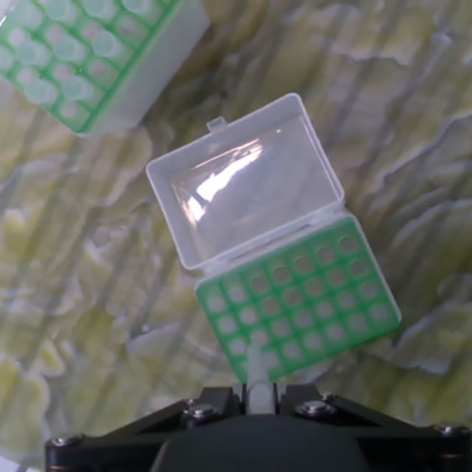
<question>4.3 centimetres wide hole, the grid at pixel <299, 303> pass or not</question>
<answer>No.</answer>
